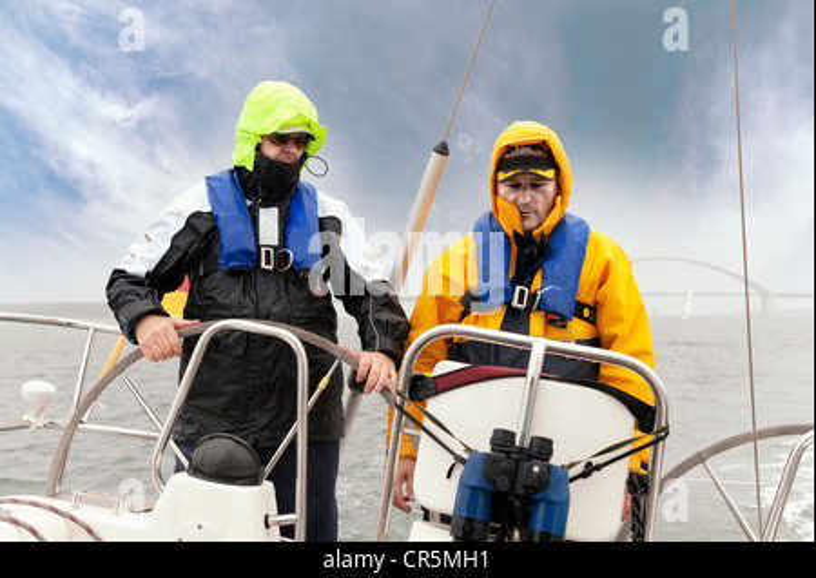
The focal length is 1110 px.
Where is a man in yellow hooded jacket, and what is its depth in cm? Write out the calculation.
Location: (532, 281)
Endpoints: (408, 510), (557, 136)
Size in the image = sqrt((557 - 408)^2 + (510 - 136)^2) = 403 px
Physical size ≈ 103.0 cm
Distance = focal length * physical size / size in the image = 1110 * 103.0 / 403 = 283.7 cm
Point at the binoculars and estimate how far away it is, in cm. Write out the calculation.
Location: (514, 490)
Endpoints: (456, 500), (568, 482)
Size in the image = sqrt((568 - 456)^2 + (500 - 482)^2) = 113 px
Physical size ≈ 23.1 cm
Distance = focal length * physical size / size in the image = 1110 * 23.1 / 113 = 226.9 cm
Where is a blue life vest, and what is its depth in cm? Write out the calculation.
Location: (552, 267)
Endpoints: (477, 265), (582, 265)
Size in the image = 582 - 477 = 105 px
Physical size ≈ 26.7 cm
Distance = focal length * physical size / size in the image = 1110 * 26.7 / 105 = 282.3 cm
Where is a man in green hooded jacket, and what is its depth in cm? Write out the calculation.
Location: (267, 281)
Endpoints: (249, 96), (307, 539)
Size in the image = sqrt((307 - 249)^2 + (539 - 96)^2) = 447 px
Physical size ≈ 117.8 cm
Distance = focal length * physical size / size in the image = 1110 * 117.8 / 447 = 292.5 cm
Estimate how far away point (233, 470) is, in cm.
239.9
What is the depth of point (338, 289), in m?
3.005
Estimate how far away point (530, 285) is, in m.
2.820
